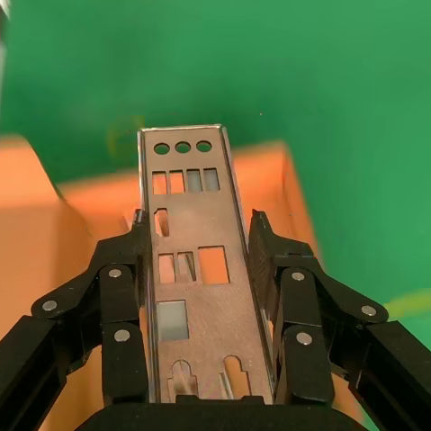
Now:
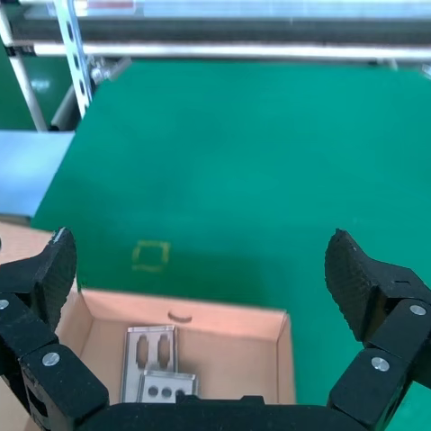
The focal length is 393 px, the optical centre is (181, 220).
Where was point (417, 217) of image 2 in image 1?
out of view
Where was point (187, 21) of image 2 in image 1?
out of view
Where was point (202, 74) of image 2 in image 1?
out of view
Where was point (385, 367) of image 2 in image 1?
on the gripper
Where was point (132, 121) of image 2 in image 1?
out of view
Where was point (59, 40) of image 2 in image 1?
out of view
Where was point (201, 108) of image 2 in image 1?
out of view
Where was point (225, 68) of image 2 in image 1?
out of view
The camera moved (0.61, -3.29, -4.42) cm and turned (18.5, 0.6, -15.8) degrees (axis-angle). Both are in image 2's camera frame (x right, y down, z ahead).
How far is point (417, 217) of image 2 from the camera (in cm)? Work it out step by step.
Match in image 1: out of view, so can't triangulate
Depth ≈ 43.7 cm
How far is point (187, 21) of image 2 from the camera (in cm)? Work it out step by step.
Match in image 1: out of view, so can't triangulate
Depth ≈ 83.1 cm
